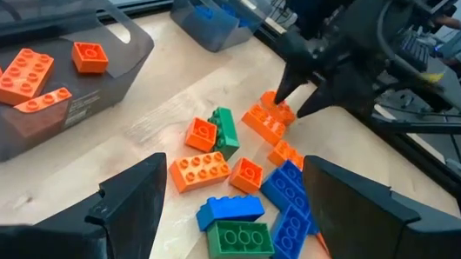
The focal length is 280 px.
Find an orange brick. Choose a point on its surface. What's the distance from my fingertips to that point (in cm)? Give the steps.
Where the fingertips would meet: at (235, 170), depth ≈ 11.0 cm
Orange brick: at (202, 170), depth ≈ 31.4 cm
Forward = object depth - fingertip depth = 31.4 - 11.0 = 20.4 cm
Right of the fingertips ≈ -1.8 cm
Down from the fingertips ≈ 3.6 cm
Total distance = sqrt(forward^2 + right^2 + down^2) = sqrt(20.4^2 + (-1.8)^2 + 3.6^2) = 20.8 cm
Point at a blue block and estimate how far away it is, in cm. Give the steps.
Position in the image: (240, 208)
Opposite edges: (196, 216), (261, 203)
Size in pixels = sqrt((261 - 196)^2 + (216 - 203)^2) = 66 px
Actual size ≈ 7.1 cm
Depth = focal length * actual size / size in pixels = 280 * 7.1 / 66 = 30.1 cm
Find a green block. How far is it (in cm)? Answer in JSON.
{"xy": [238, 239], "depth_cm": 27.8}
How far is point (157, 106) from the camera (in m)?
0.376
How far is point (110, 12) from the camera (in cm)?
32.9
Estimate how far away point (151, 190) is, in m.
0.087
